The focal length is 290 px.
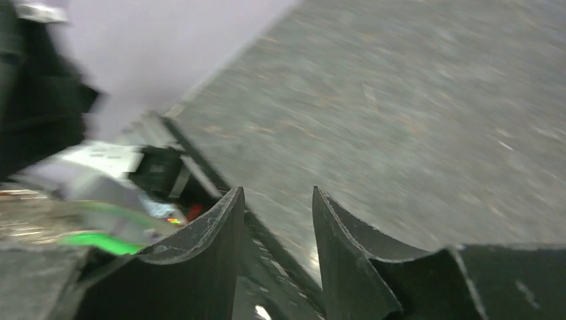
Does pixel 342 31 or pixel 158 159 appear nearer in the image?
pixel 158 159

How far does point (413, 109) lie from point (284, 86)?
0.906ft

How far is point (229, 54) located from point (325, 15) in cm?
26.7

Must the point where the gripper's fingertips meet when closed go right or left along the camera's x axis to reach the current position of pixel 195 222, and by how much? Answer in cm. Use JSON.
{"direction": "left", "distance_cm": 2.8}

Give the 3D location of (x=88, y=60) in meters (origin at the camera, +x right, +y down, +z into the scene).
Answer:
(-0.410, -0.213, 0.604)

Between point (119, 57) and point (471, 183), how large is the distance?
0.732 meters

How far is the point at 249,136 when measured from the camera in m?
0.608

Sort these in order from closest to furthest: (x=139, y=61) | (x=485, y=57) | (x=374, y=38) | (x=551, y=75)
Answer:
1. (x=551, y=75)
2. (x=485, y=57)
3. (x=374, y=38)
4. (x=139, y=61)

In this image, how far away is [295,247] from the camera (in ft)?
1.532

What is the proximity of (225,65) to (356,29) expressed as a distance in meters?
0.335

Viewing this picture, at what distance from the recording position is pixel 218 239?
9.2 centimetres

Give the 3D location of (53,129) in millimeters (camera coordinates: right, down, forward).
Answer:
(-160, -22, 200)

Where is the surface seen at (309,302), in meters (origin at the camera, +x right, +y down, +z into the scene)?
(0.040, 0.208, 0.420)

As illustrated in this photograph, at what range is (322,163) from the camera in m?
0.524

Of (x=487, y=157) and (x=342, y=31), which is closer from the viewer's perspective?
(x=487, y=157)

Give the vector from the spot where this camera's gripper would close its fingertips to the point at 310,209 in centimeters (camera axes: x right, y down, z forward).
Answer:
(5.1, 6.5, 34.0)

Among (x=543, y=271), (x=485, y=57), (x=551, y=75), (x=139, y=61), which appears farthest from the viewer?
(x=139, y=61)

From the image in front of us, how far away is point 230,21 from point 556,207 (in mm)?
761

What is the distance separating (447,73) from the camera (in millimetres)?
530

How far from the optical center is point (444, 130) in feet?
1.578

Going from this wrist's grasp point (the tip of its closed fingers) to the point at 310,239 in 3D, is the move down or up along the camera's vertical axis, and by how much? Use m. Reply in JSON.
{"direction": "down", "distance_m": 0.110}

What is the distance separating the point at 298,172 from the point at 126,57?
47.4 cm

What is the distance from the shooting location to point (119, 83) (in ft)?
2.197

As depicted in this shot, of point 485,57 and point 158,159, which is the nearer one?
point 158,159

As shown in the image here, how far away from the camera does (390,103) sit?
0.538 m

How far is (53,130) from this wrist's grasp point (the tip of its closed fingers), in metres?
0.171

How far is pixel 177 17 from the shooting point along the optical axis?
669mm
